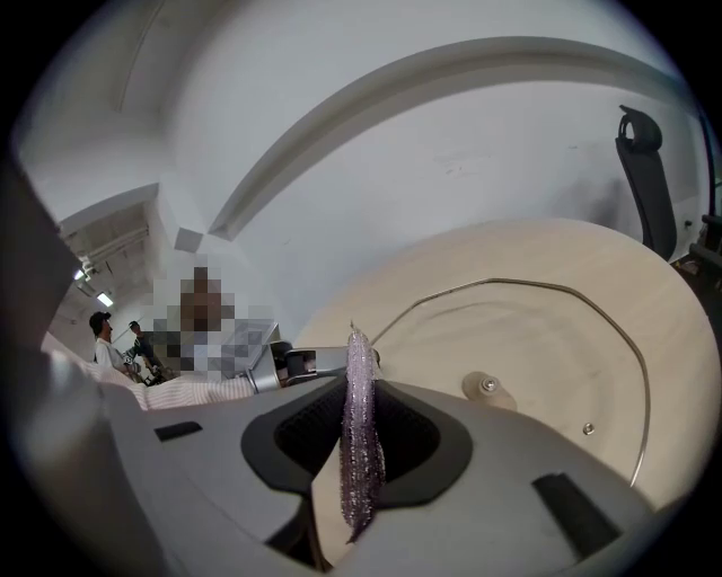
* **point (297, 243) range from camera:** 105.2 cm
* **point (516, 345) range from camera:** 18.2 cm
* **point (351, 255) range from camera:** 98.1 cm
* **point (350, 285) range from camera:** 72.1 cm
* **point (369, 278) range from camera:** 67.8 cm
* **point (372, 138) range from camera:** 63.3 cm
